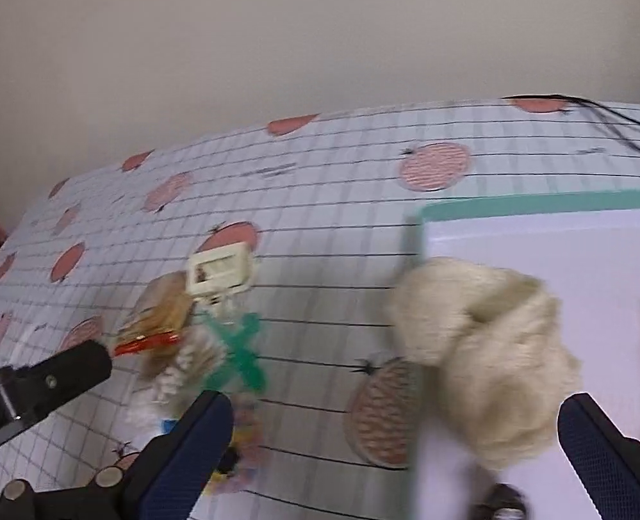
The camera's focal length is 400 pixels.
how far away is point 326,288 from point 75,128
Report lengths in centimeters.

Around 68.2 centimeters.

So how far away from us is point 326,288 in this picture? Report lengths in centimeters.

Roughly 27.8 centimeters.

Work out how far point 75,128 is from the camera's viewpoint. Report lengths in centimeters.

I'd say 64.5 centimeters.

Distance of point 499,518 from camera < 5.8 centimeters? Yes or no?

No.

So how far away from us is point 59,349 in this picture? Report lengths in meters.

It's 0.349 meters away.

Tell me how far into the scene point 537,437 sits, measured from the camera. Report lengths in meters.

About 0.146 meters.

